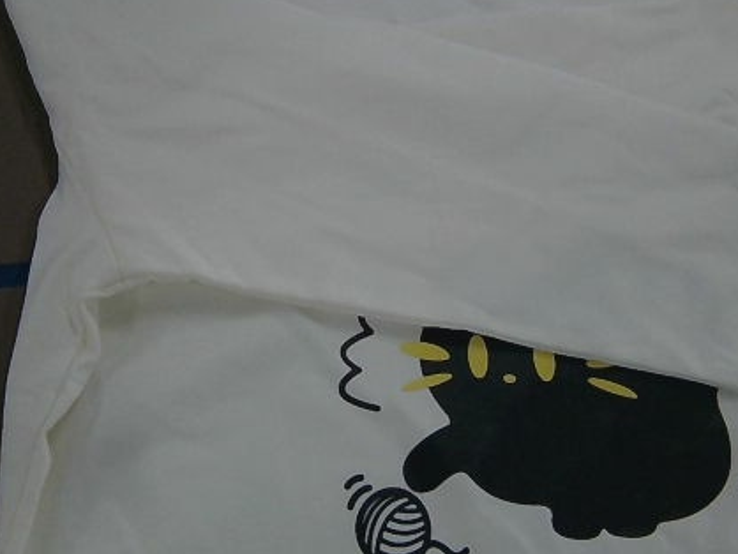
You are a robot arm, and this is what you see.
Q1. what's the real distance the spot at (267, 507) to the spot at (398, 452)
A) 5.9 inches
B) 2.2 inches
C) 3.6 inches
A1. B

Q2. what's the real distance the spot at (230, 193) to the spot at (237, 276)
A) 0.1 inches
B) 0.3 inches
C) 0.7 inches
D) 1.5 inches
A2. D

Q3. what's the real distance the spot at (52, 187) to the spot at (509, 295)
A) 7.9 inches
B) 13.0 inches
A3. A

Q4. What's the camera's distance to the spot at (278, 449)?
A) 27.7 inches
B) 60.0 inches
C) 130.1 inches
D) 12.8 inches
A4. D

